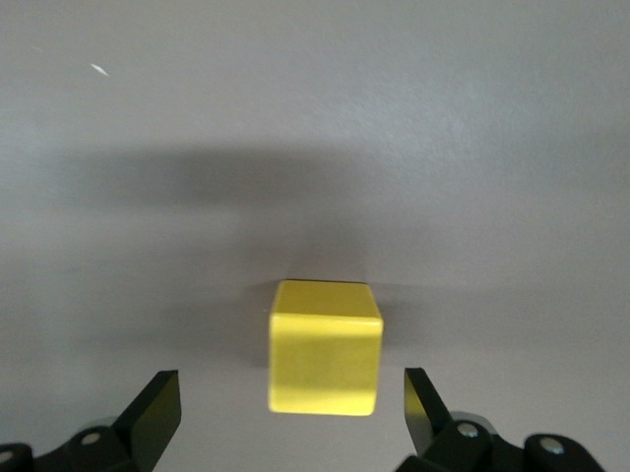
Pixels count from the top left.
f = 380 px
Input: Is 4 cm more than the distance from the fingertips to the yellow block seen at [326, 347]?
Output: yes
